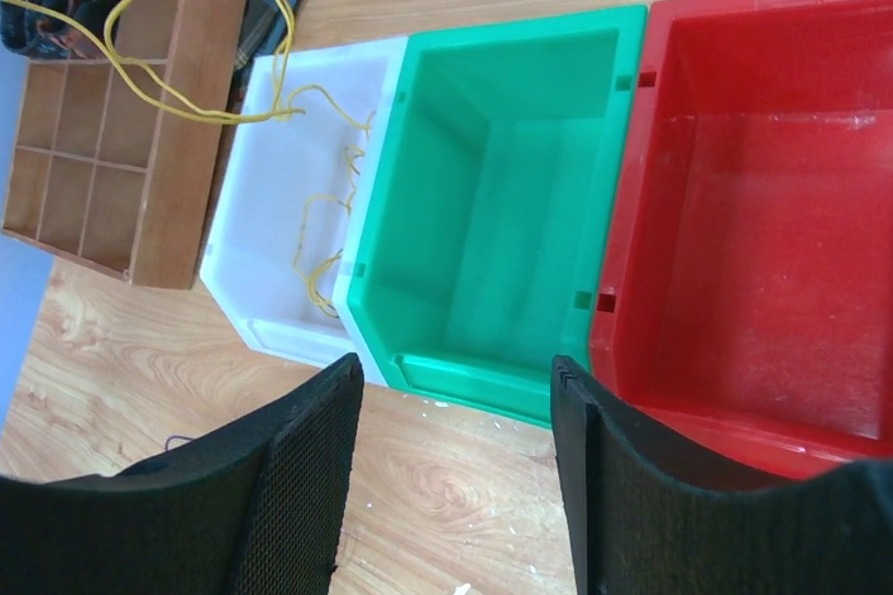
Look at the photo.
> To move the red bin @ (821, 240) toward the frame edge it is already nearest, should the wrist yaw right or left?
left
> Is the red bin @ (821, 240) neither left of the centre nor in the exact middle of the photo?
yes
